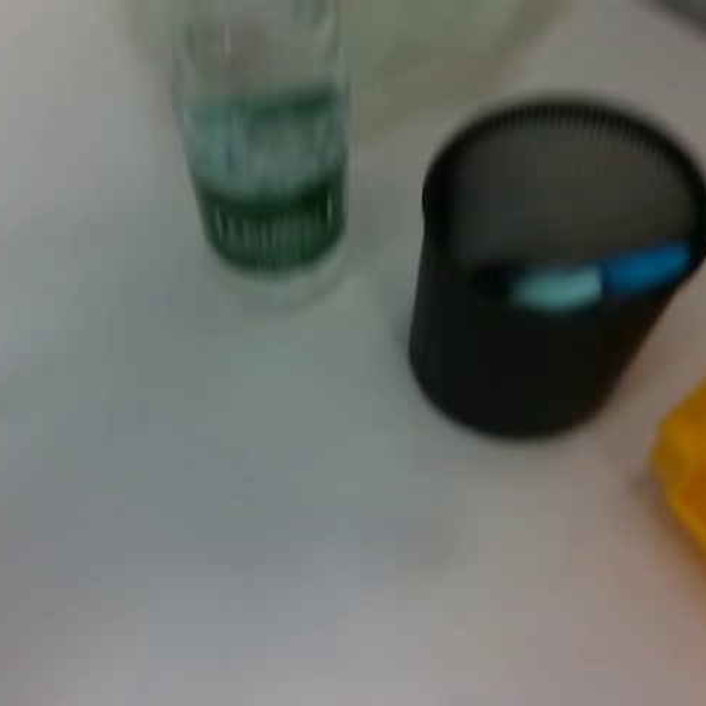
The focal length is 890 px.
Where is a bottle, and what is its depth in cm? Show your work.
Position in the image: (265, 163)
Edge pixels: (184, 141), (347, 141)
Span in the image = 347 - 184 = 163 px
True span: about 5.7 cm
Distance = focal length * true span / span in the image = 890 * 5.7 / 163 = 31.1 cm
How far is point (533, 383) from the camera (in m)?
0.294
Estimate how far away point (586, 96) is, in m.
0.411
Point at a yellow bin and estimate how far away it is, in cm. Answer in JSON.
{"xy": [692, 458], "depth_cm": 27.0}
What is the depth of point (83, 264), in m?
0.392
